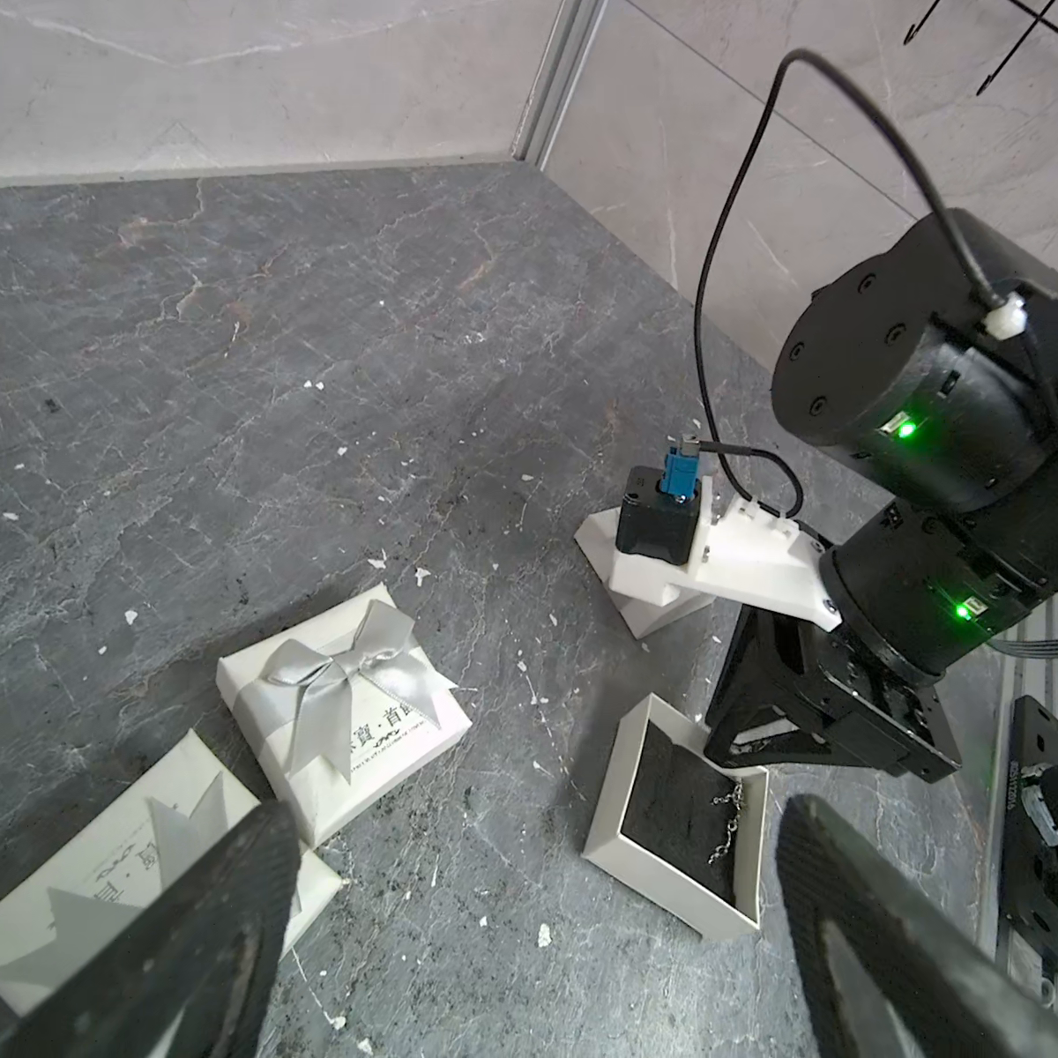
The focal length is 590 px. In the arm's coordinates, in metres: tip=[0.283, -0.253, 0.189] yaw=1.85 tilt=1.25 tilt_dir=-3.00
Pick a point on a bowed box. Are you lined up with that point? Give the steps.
Bowed box: pixel (401, 740)
Going straight down, the gripper lands at: (360, 987)
Gap right in the image ≈ -0.005 m (measured parallel to the ground, though from here the point appears right of the landing spot)
Gap up in the image ≈ 0.071 m
Image right, in the arm's axes = (cos(yaw), sin(yaw)) = (cos(1.85), sin(1.85)) = (-0.276, 0.961)
Image up, in the arm's axes = (-sin(yaw), cos(yaw)) = (-0.961, -0.276)
Move = gap right × image right + gap up × image up = -0.005 × (-0.276, 0.961) + 0.071 × (-0.961, -0.276) = (-0.067, -0.024) m
New position = tip + move = (0.283, -0.253) + (-0.067, -0.024) = (0.216, -0.277) m
Length of the move = √((-0.067)² + (-0.024)²) = 0.071 m
Lined up (within 0.02 m)? 0.071 ≥ 0.02, so no
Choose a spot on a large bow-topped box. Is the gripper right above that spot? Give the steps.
Large bow-topped box: pixel (337, 696)
Going straight down, the gripper lands at: (360, 987)
Gap right in the image ≈ -0.032 m
Gap up in the image ≈ 0.080 m
Image right, in the arm's axes = (cos(yaw), sin(yaw)) = (cos(1.85), sin(1.85)) = (-0.276, 0.961)
Image up, in the arm's axes = (-sin(yaw), cos(yaw)) = (-0.961, -0.276)
Move = gap right × image right + gap up × image up = -0.032 × (-0.276, 0.961) + 0.080 × (-0.961, -0.276) = (-0.068, -0.053) m
New position = tip + move = (0.283, -0.253) + (-0.068, -0.053) = (0.215, -0.306) m
Length of the move = √((-0.068)² + (-0.053)²) = 0.086 m
Lined up (within 0.02 m)? 0.086 ≥ 0.02, so no
